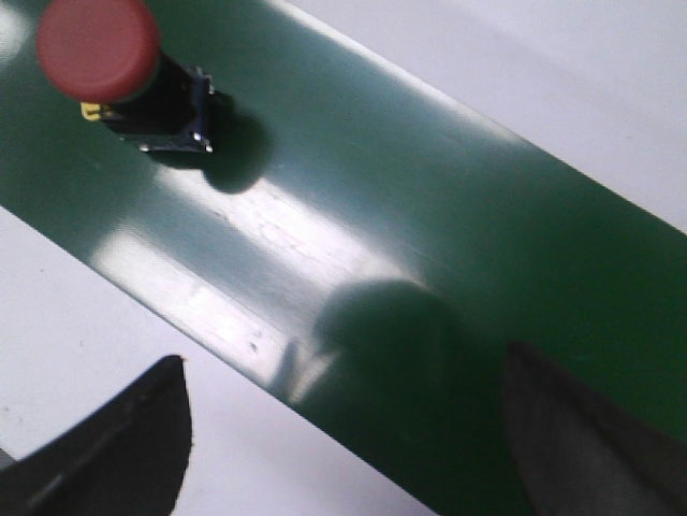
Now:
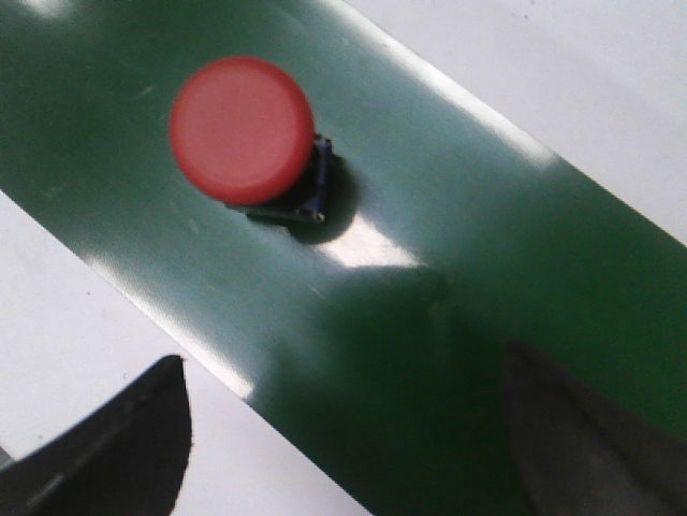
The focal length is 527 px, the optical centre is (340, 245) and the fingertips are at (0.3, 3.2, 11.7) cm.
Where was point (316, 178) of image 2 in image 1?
[189, 100]
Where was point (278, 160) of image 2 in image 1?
[126, 63]
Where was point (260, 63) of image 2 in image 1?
out of view
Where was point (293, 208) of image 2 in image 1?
[175, 130]
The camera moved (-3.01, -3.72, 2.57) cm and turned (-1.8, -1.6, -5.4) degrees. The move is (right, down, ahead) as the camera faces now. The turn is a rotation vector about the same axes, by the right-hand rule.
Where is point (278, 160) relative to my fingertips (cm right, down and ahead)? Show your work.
In image 1: (126, 63)
Lens distortion: small
With the camera's turn undone = (126, 63) rotated by (1.8, 1.6, 5.4) degrees = (159, 28)
Parallax in y = 28 - 160 = -132 px
Pixels from centre = 28 - 245 = -217 px
Depth = (focal length * move down - pixels from centre * move ahead) / parallax = (527 * (-3.72) - (-217) * 2.57) / (-132) = (-1960.44 - (-557.69)) / (-132) = -1402.75 / (-132) = 10.6 cm
Right of the camera = (x - centre x) * depth / focal length = (278 - 340) * 10.6 / 527 = -1.2 cm
Down from the camera = (y - centre y) * depth / focal length = (160 - 245) * 10.6 / 527 = -1.7 cm
From the fingertips = (right, down, depth) - fingertips = (-1.2, -1.7, 10.6) - (0.3, 3.2, 11.7) = (-1.5, -4.9, -1.1) cm
Would closing now pinch that exact spot? no
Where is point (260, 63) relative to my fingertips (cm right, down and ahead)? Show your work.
In image 1: out of view, so can't triangulate
Estimated depth ≈ 11.1 cm
Right of the camera = (x - centre x) * depth / focal length = (260 - 340) * 11.1 / 527 = -1.7 cm
Down from the camera = (y - centre y) * depth / focal length = (63 - 245) * 11.1 / 527 = -3.8 cm
From the fingertips = (right, down, depth) - fingertips = (-1.7, -3.8, 11.1) - (0.3, 3.2, 11.7) = (-2.0, -7.0, -0.6) cm
Would closing now pinch that exact spot? no
